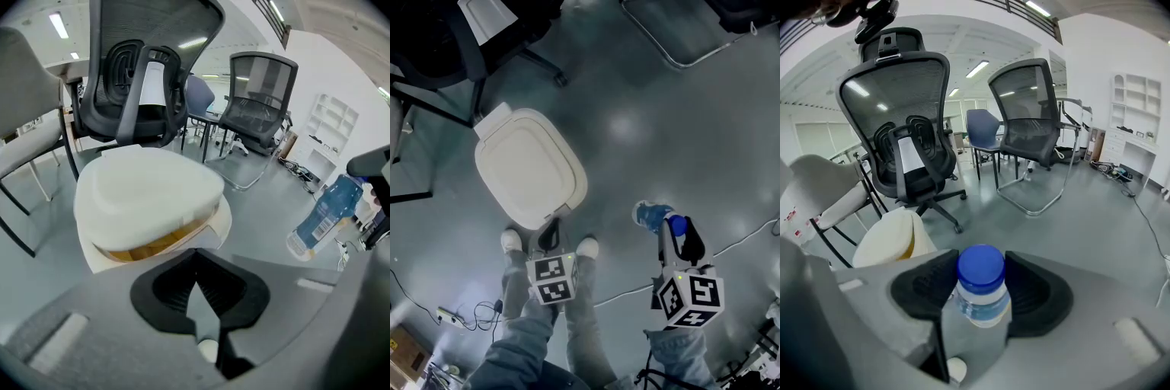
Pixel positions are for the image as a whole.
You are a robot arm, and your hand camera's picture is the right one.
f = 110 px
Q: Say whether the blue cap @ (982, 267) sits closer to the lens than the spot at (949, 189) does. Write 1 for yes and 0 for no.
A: 1
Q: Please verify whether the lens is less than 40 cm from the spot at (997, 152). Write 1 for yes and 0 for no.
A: 0
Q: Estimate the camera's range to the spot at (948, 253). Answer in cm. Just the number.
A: 9.5
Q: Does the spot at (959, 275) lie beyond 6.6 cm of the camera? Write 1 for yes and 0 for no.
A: 1
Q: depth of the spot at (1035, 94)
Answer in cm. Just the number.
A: 46.1
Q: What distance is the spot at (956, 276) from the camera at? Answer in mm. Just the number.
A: 98
